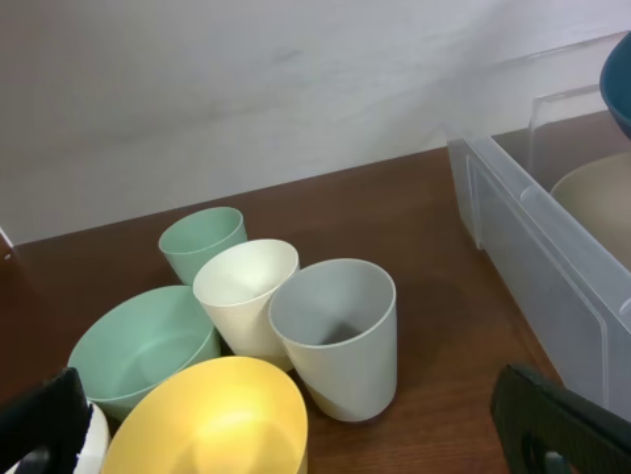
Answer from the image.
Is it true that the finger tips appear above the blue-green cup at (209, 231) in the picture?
No.
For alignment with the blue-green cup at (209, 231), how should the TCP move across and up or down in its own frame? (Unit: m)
In the gripper frame, pointing the fingers straight at the blue-green cup at (209, 231) calls for a shift of 0.082 m to the left and 0.103 m down.
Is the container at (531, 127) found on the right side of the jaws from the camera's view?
Yes
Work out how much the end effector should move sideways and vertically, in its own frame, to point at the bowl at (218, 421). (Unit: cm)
The in-plane displacement from the gripper axis to the bowl at (218, 421) amounts to 5.1 cm to the left and 16.9 cm down.
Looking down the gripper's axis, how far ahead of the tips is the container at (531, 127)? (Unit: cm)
About 34.7 cm, forward only.
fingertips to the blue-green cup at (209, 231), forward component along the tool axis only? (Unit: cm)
I'd say 30.0 cm.
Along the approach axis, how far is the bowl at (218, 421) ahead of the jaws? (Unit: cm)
13.5 cm along the approach axis.
